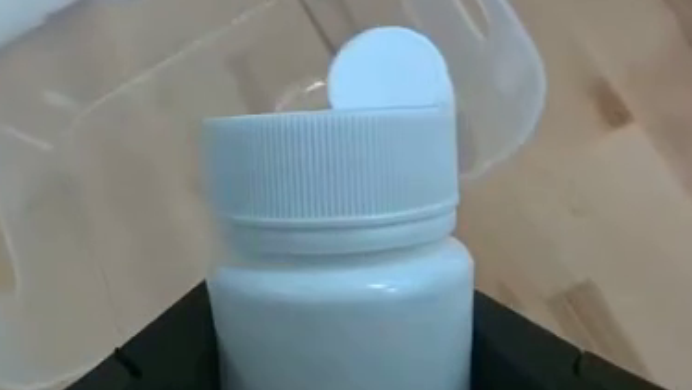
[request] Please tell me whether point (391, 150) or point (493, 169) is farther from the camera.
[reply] point (493, 169)
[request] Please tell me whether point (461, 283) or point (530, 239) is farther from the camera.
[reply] point (530, 239)
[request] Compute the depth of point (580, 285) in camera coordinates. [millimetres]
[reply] 232
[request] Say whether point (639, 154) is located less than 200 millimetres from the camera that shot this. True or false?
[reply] False.
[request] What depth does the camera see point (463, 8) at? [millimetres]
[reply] 261
